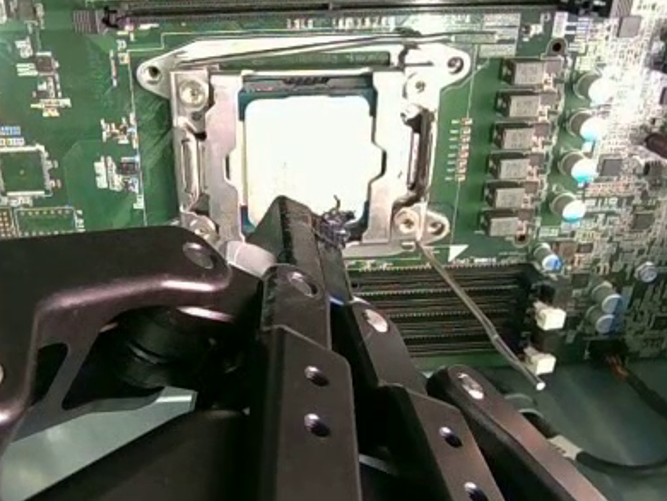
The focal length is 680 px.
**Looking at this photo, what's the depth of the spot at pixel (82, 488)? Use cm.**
Depth: 6.6 cm.

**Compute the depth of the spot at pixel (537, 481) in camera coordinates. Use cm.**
I'd estimate 10.2 cm.

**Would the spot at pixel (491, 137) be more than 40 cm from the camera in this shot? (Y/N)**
N.

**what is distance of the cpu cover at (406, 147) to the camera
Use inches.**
I'd say 8.8 in.

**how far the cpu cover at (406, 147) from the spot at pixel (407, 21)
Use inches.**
~1.5 in

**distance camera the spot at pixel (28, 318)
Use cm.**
Maybe 7.7 cm.

